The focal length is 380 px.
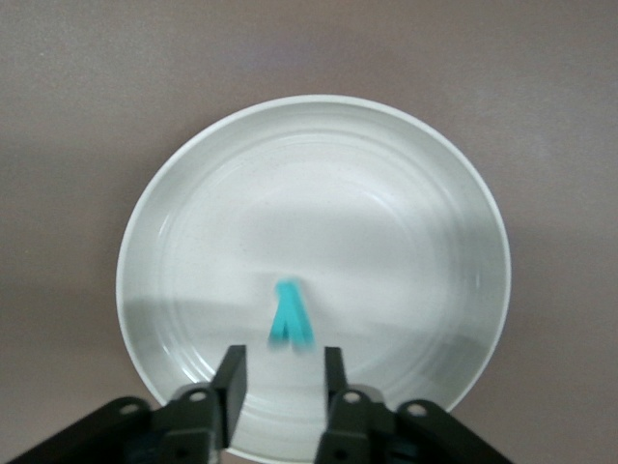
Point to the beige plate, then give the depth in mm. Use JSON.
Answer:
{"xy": [193, 243], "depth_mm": 192}

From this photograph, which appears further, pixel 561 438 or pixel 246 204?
pixel 561 438

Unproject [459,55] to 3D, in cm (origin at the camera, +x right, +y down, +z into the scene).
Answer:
(7.6, -9.1, 19.1)

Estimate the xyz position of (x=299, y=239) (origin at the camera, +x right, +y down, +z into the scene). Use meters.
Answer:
(-0.006, 0.003, 0.200)

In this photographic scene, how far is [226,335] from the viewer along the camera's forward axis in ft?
0.682

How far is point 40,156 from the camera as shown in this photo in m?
0.184

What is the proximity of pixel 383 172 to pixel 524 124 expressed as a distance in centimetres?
8.4

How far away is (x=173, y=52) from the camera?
17.9 cm

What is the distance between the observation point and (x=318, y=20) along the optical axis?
0.596 feet

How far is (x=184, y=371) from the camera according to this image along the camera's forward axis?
7.97 inches

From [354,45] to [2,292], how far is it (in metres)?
0.225

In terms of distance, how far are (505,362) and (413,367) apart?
6.4cm

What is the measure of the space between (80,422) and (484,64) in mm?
227

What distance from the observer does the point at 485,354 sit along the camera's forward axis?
201mm

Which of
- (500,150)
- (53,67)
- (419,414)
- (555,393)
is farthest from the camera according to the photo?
(555,393)

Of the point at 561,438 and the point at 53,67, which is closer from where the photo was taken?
the point at 53,67

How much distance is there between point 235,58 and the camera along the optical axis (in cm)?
18.2

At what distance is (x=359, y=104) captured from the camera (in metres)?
0.168
